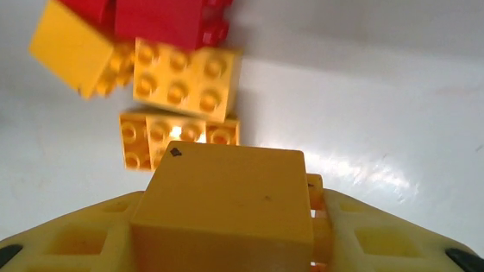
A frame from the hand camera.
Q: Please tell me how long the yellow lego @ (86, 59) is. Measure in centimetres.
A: 4.8
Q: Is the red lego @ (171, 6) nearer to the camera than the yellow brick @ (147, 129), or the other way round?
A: red lego
